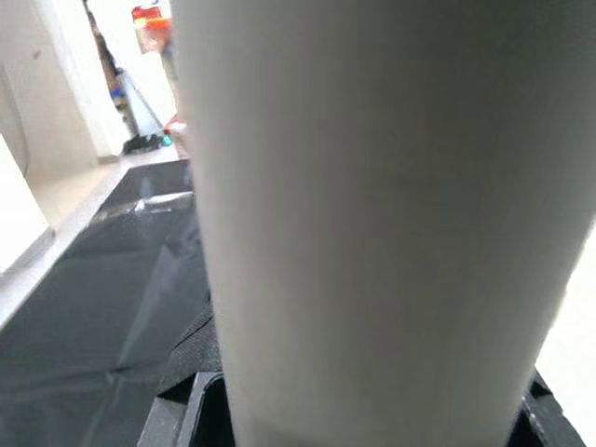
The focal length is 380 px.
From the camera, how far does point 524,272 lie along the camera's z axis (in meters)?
0.045

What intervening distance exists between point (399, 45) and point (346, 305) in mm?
30

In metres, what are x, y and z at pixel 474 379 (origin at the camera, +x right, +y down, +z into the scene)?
(0.025, 0.022, 0.052)

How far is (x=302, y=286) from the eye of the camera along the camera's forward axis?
0.154 ft

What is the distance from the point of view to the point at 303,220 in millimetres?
43

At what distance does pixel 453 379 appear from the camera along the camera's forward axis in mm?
52

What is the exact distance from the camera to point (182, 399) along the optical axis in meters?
0.061

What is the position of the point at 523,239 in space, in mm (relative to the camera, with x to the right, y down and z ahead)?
(26, 2, 42)

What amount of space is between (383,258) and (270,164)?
0.017 metres

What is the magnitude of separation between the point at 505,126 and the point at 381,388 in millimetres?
37

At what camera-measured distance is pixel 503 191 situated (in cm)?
3.9

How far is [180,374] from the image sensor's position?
6.4 centimetres

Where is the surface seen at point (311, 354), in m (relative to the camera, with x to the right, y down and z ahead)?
(0.002, 0.018, 0.051)

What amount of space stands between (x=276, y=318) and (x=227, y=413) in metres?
0.025

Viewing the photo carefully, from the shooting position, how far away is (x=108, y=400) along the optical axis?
0.275 m

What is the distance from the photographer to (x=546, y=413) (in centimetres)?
6.1

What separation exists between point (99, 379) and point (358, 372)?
1.017ft
